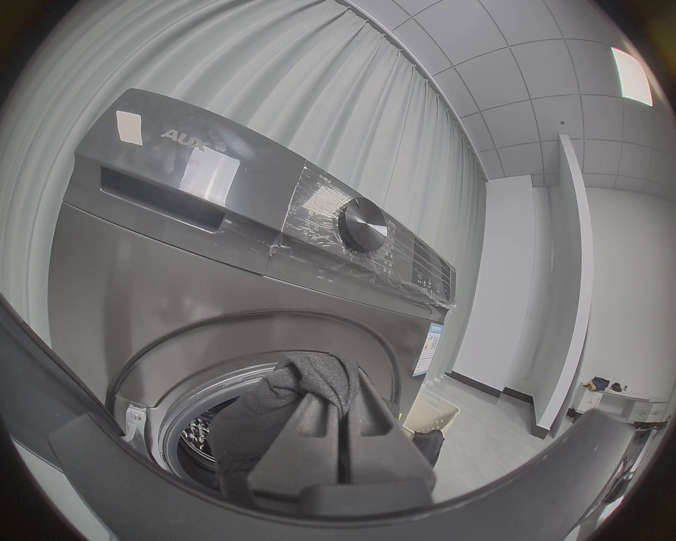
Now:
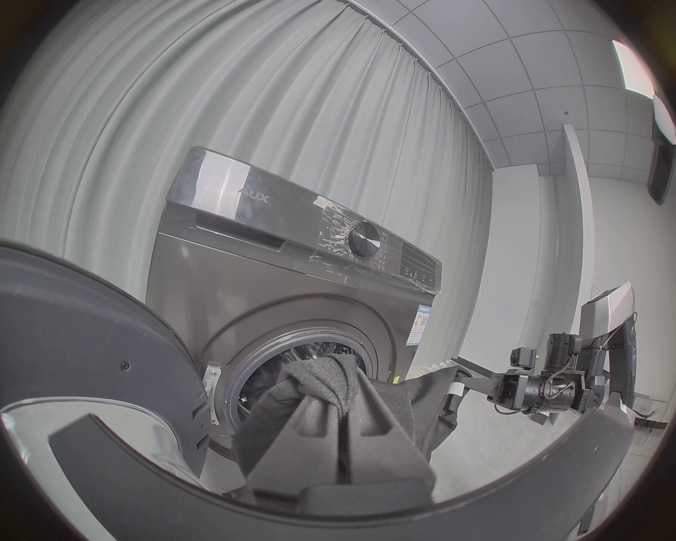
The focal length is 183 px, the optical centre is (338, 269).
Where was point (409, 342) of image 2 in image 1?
[416, 372]
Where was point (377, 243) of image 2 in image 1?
[383, 231]
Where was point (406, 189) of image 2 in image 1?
[402, 193]
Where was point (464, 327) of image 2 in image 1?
[459, 340]
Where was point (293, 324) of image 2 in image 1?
[246, 357]
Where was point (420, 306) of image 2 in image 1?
[432, 325]
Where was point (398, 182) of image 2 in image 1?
[394, 185]
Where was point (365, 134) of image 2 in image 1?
[361, 132]
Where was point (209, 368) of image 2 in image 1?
[131, 409]
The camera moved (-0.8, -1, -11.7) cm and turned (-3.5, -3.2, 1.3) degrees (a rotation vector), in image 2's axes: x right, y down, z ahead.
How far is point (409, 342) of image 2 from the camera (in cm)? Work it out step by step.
Match in image 1: (416, 372)
Lens distortion: too large to triangulate
Estimated depth ≈ 43.6 cm
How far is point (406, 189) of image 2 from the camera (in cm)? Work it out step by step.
Match in image 1: (402, 193)
Lens distortion: too large to triangulate
Estimated depth ≈ 111.0 cm
